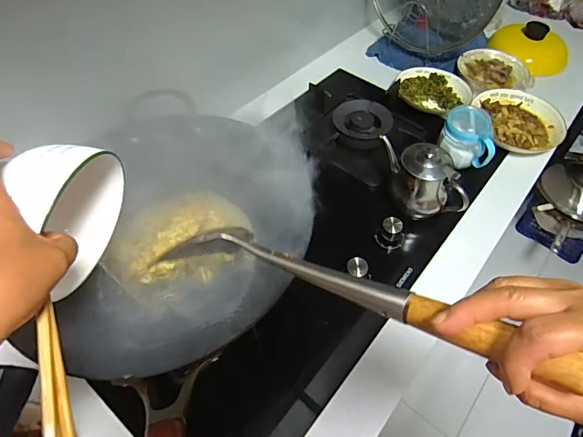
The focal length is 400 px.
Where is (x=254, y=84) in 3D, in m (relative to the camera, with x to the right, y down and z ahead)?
(-0.087, -0.333, 0.983)

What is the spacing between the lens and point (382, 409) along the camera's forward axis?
1.730 feet

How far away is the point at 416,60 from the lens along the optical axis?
3.157ft

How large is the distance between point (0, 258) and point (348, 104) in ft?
2.170

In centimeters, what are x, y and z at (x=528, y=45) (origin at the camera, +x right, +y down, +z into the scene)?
(65.4, -47.8, 100.7)

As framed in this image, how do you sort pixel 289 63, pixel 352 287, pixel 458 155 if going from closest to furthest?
pixel 352 287, pixel 458 155, pixel 289 63

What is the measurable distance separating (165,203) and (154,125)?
116mm

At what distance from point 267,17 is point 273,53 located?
8.3 cm

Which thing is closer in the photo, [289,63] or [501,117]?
[501,117]

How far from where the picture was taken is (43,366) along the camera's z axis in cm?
28.4

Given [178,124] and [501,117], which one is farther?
[501,117]

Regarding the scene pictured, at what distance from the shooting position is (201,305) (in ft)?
1.729

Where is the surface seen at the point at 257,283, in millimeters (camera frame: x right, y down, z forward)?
(-41, 83, 529)

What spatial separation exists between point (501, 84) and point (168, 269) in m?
0.824

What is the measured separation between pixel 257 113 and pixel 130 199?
0.447m

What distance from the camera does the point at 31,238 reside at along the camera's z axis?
0.911 feet

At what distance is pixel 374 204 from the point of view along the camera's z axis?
71.0cm

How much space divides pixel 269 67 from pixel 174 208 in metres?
0.529

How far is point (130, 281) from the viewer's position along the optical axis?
552mm

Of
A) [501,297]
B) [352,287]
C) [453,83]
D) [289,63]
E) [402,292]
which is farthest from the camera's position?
[289,63]

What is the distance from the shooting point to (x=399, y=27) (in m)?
0.974

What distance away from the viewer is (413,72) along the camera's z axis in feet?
2.931

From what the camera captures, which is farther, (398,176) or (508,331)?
(398,176)
